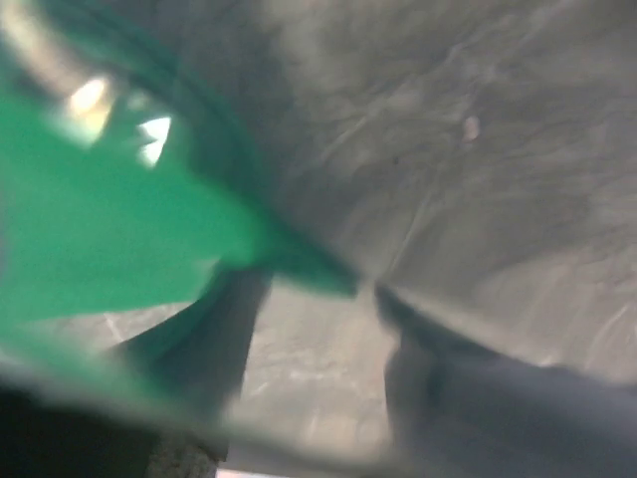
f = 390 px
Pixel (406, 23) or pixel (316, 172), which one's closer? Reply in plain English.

Of pixel (316, 172) and pixel (406, 23), the camera is closer to pixel (406, 23).

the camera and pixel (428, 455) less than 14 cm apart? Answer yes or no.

yes

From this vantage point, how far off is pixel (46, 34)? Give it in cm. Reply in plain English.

In this image, the depth of pixel (46, 34) is roughly 10.3 cm.

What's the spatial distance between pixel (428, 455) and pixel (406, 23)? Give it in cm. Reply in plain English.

distance from pixel (428, 455) to pixel (406, 23) is roughly 9.0 cm

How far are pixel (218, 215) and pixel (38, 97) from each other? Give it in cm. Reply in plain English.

From pixel (218, 215) to pixel (38, 97) it is 6.2 cm.

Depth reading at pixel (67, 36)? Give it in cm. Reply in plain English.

The distance from the camera to pixel (67, 36) is 10.2 cm.

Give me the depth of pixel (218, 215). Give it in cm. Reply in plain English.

Looking through the camera, pixel (218, 215) is about 13.7 cm away.

